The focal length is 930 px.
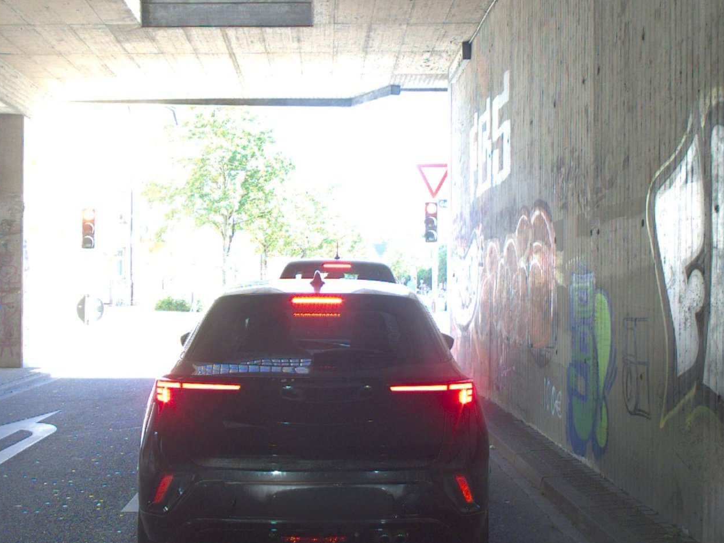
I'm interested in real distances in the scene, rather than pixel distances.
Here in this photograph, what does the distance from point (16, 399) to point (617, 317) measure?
827cm

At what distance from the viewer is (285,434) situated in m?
4.23

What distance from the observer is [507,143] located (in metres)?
11.1

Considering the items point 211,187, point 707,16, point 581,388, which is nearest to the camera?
point 707,16

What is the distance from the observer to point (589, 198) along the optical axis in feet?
25.3

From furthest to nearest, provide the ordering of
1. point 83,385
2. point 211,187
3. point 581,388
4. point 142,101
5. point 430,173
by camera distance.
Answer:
point 211,187 > point 430,173 > point 142,101 > point 83,385 > point 581,388

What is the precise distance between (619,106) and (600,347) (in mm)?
1806

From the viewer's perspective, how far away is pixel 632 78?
6.67 metres

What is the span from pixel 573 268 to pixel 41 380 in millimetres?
9178

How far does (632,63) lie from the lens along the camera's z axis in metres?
6.62

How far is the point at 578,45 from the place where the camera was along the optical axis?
8063mm

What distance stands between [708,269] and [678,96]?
3.61 ft

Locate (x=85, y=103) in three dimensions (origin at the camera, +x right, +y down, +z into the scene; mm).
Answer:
(-5202, -3001, 17464)

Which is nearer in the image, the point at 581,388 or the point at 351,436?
the point at 351,436

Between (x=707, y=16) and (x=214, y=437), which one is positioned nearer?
(x=214, y=437)

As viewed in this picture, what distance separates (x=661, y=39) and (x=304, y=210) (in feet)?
201

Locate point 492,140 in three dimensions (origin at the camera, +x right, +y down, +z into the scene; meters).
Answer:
(1.69, -1.62, 12.08)

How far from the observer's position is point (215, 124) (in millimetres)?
54838

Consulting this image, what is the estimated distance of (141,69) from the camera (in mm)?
14897

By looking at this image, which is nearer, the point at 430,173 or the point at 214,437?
the point at 214,437

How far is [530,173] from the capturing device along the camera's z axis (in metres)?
9.92

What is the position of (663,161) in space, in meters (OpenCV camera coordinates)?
(1.98, -0.69, 6.11)

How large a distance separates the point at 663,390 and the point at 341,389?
2736 mm
